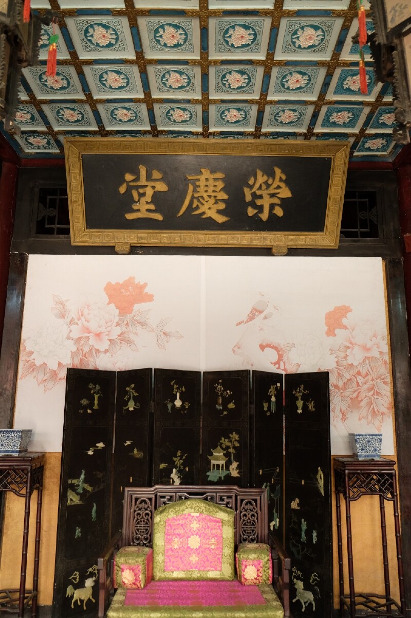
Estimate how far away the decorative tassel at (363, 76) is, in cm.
225.3
